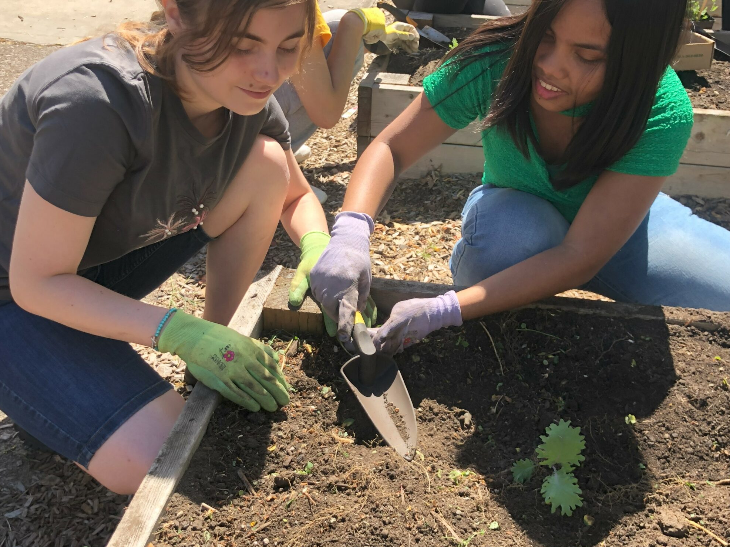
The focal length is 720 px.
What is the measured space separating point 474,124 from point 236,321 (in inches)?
70.9

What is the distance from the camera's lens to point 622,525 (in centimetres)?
160

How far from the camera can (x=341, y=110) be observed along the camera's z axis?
324 cm

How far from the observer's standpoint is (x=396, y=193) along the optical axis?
11.8 ft

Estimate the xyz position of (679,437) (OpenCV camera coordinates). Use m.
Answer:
(0.79, 0.41, 1.80)

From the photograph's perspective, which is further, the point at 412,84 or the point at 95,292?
the point at 412,84

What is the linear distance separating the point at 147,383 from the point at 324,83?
1.72 m

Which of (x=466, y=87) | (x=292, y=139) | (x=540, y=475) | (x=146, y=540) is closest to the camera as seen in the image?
(x=146, y=540)

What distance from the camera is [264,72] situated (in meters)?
1.57

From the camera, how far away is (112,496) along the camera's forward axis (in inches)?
78.2

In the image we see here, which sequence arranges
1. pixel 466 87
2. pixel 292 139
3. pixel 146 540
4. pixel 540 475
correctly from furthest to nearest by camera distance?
1. pixel 292 139
2. pixel 466 87
3. pixel 540 475
4. pixel 146 540

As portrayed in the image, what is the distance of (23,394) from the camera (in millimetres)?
1726

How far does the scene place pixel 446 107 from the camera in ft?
7.29

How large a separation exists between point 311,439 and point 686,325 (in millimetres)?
1124

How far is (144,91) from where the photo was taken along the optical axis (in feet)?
5.09

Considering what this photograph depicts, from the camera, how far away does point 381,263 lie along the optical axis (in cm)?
313

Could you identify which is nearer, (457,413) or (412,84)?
(457,413)

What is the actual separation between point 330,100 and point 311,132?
0.45m

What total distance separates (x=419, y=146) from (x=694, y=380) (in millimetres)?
1059

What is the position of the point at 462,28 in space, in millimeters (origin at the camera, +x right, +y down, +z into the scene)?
(590, -1486, 4402)

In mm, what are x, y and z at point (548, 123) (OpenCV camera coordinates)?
(539, -439, 2124)

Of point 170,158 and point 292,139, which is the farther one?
point 292,139

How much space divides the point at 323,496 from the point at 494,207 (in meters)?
1.08
